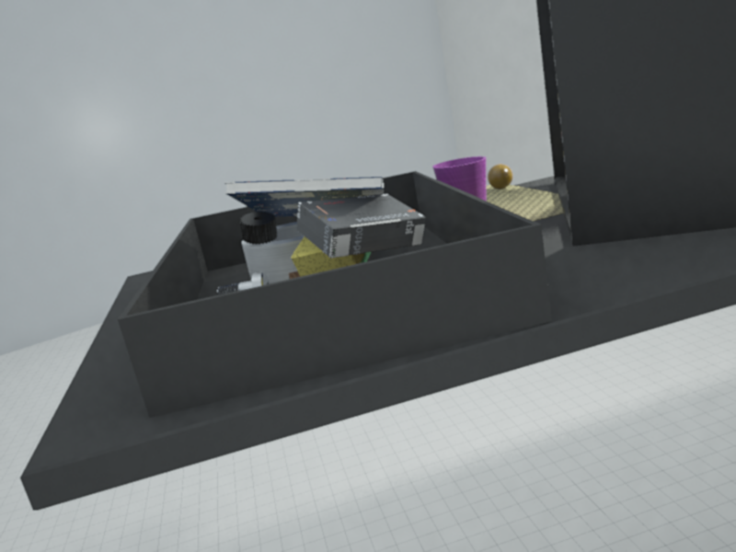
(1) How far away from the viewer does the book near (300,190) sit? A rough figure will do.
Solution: 0.56 meters
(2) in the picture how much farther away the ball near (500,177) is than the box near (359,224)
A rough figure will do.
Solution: 0.43 meters
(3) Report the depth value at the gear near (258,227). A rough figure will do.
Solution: 0.67 meters
